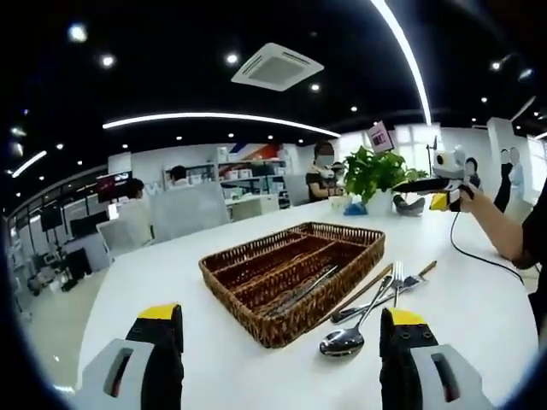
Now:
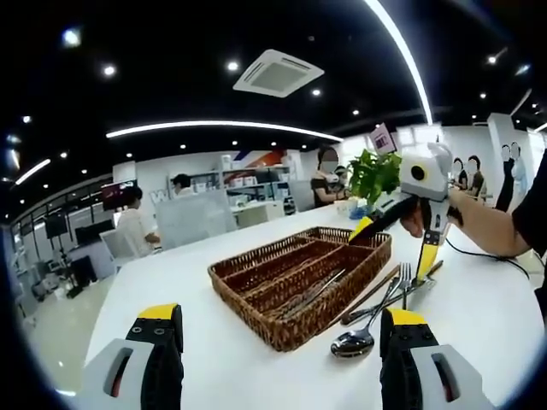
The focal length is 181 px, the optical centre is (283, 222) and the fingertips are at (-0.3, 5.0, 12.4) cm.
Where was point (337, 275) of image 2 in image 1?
[328, 271]
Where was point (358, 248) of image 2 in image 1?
[351, 245]
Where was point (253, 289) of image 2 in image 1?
[244, 283]
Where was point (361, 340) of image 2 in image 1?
[351, 339]
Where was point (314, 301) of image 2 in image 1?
[304, 299]
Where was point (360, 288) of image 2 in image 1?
[351, 285]
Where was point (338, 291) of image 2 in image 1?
[328, 288]
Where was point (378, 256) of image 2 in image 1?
[370, 254]
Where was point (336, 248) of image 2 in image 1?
[328, 245]
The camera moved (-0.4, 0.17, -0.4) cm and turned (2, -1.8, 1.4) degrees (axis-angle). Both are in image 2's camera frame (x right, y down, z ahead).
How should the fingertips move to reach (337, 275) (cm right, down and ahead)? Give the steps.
Match in image 1: (328, 271)
Lens distortion: small
Corrected for the turn = (328, 271) rotated by (-2, 1.8, -1.4) degrees = (336, 277)
Parallax in y = 277 − 275 = 2 px, too small to triangulate
Depth by eye ≈ 32.6 cm
Right of the camera ≈ 10.4 cm
Down from the camera ≈ 10.2 cm
From the fingertips = (right, down, depth) − fingertips = (10.4, 10.2, 32.6) − (-0.3, 5.0, 12.4) = (10.7, 5.2, 20.2) cm
Between the fingers? no
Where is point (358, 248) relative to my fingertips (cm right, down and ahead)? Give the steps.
Match in image 1: (351, 245)
Lens distortion: small
Corrected for the turn = (351, 245) rotated by (-2, 1.8, -1.4) degrees = (359, 250)
Parallax in y = 250 − 248 = 2 px, too small to triangulate
Depth by eye ≈ 34.4 cm
Right of the camera ≈ 15.4 cm
Down from the camera ≈ 5.5 cm
From the fingertips = (right, down, depth) − fingertips = (15.4, 5.5, 34.4) − (-0.3, 5.0, 12.4) = (15.7, 0.5, 22.0) cm
Between the fingers? no
